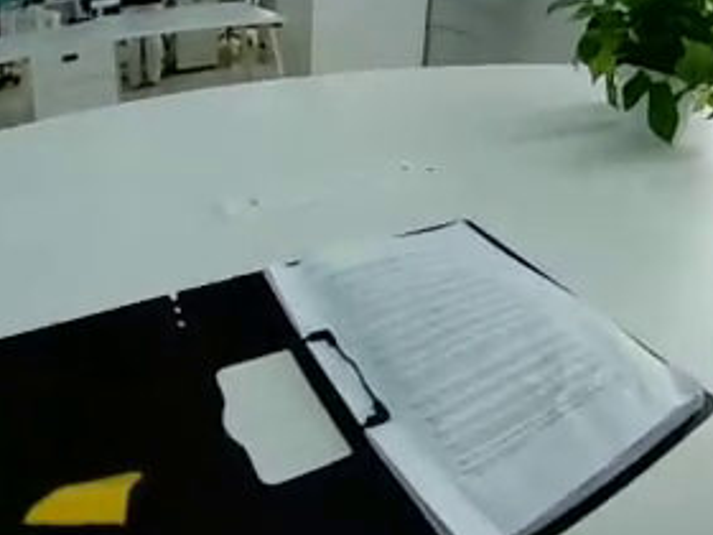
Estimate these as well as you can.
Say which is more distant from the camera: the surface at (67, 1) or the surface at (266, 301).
surface at (67, 1)
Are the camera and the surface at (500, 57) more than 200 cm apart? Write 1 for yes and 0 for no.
1
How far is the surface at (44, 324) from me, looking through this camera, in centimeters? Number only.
40.6
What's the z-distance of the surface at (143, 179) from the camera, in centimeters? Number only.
65.7
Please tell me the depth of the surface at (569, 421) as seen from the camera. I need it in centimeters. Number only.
30.1
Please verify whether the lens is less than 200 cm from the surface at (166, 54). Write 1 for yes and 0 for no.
0
